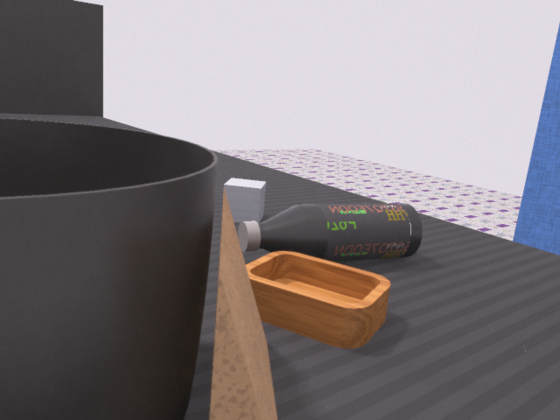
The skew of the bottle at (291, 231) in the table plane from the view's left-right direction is 23 degrees.
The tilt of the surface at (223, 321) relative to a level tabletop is 90 degrees.
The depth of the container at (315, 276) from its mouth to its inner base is 2 cm.
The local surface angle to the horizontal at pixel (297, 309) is 90 degrees.
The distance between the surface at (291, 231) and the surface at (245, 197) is 17 cm.
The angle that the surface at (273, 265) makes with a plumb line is 0 degrees.
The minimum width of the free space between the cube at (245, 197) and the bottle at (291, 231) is 11 cm.
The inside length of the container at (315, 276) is 10 cm.
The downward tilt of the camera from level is 14 degrees.
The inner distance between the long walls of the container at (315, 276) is 7 cm.
